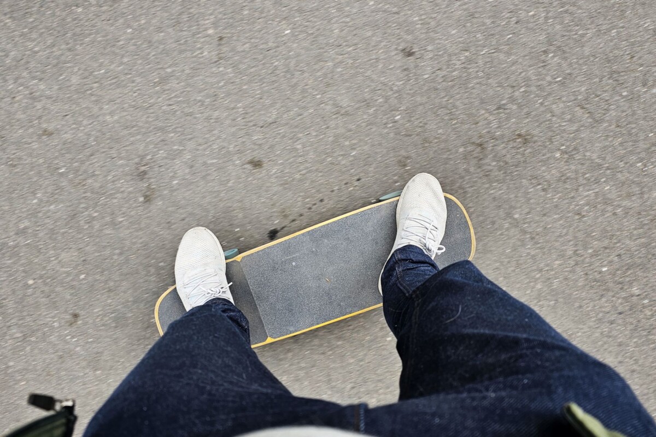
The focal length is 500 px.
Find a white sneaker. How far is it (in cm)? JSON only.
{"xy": [420, 217], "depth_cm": 113.3}
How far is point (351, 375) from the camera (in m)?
1.223
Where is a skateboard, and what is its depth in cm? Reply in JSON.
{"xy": [320, 270], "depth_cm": 117.5}
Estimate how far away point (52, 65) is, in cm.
115.0
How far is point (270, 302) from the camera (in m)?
1.182
